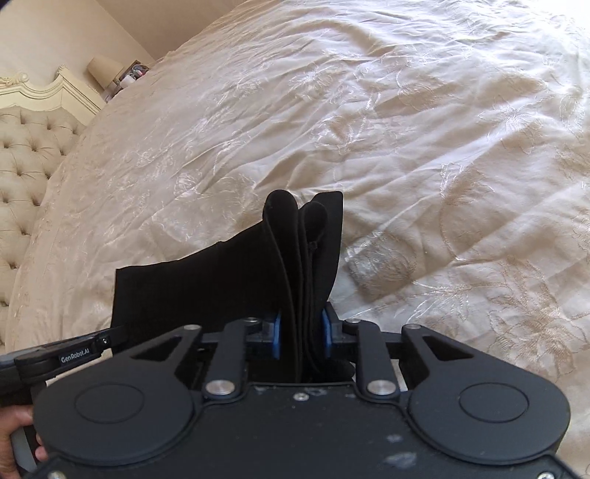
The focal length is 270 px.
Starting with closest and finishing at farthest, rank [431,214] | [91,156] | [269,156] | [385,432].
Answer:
[385,432], [431,214], [269,156], [91,156]

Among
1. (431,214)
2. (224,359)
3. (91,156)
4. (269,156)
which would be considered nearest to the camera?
(224,359)

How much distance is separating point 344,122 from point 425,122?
3.45 inches

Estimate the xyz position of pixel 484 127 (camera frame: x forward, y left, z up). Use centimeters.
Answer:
(19.7, -17.1, 10.6)

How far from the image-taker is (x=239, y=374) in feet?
0.20

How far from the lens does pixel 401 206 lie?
221mm

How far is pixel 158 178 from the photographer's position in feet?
1.33

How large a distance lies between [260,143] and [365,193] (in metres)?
0.16

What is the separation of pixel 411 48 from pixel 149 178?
472mm

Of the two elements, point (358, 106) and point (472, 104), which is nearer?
point (472, 104)

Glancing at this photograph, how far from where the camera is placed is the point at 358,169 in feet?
0.81

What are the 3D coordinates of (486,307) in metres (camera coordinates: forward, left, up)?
(0.160, -0.133, -0.048)

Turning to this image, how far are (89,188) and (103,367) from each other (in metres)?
0.90

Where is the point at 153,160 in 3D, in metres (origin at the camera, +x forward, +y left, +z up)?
(0.459, 0.288, 0.157)

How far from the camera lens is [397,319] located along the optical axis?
194 mm

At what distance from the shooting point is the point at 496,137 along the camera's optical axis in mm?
188

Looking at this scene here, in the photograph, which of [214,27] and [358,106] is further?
[214,27]

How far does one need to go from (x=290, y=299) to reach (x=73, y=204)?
921 millimetres

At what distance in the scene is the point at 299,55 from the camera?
0.37 meters

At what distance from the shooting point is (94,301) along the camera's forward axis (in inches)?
14.96

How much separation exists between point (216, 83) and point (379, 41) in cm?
34.0

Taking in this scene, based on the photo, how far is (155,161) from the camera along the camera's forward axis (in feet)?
1.48

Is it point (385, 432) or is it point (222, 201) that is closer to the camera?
point (385, 432)
